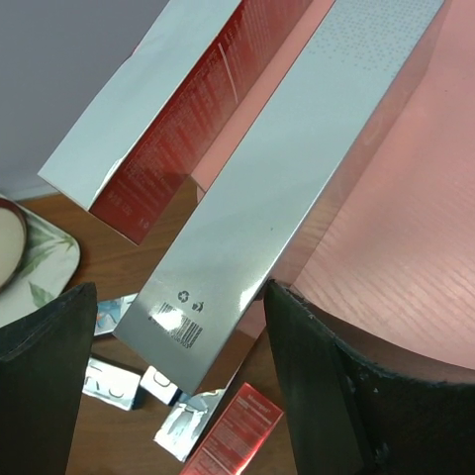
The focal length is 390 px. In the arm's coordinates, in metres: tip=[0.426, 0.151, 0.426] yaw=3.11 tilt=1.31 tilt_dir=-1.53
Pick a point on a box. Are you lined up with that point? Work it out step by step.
Box: at (142, 134)
Where the gripper would land if it went straight down: (179, 290)
Offset right in the image ≈ -0.015 m
Offset up in the image ≈ 0.074 m
Image right, in the arm's axes = (cos(yaw), sin(yaw)) = (cos(3.11), sin(3.11)) = (-1.000, 0.032)
Image up, in the arm's axes = (-sin(yaw), cos(yaw)) = (-0.032, -1.000)
Move = offset right × image right + offset up × image up = -0.015 × (-1.000, 0.032) + 0.074 × (-0.032, -1.000) = (0.013, -0.074) m
Goal = tip + move = (0.426, 0.151) + (0.013, -0.074) = (0.439, 0.077) m
Length of the move = √(0.013² + (-0.074)²) = 0.075 m
Lined up (within 0.02 m)? 0.075 ≥ 0.02, so no
